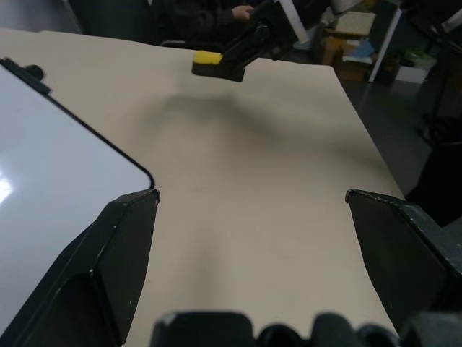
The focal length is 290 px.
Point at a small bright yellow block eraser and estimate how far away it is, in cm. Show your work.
Location: (203, 57)
Endpoints: (193, 57), (221, 57)
Span in pixels = 221 - 193 = 28 px
Actual span ≈ 3.6 cm
Distance from the camera = focal length × actual span / span in pixels = 290 × 3.6 / 28 = 37.3 cm
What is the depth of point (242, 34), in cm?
33.5
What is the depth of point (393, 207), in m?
0.075
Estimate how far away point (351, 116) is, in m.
0.430
